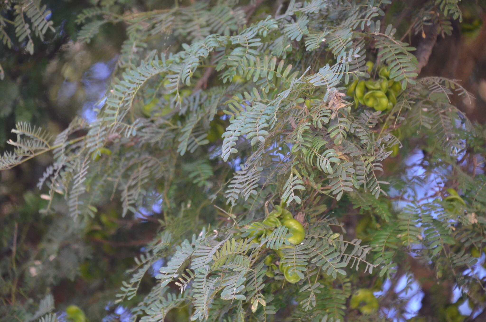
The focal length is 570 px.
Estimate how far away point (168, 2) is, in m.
1.109
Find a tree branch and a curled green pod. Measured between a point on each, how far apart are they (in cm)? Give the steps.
Tree branch: at (426, 48), depth ≈ 86.0 cm
Curled green pod: at (364, 301), depth ≈ 85.9 cm
Difference across the image ≈ 39.1 cm
Depth difference = 86.0 - 85.9 = 0.1 cm
Straight-line distance = √(difference across the image² + depth difference²) = √(39.1² + 0.1²) = 39.1 cm
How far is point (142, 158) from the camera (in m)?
0.939
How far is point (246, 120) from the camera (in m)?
0.677
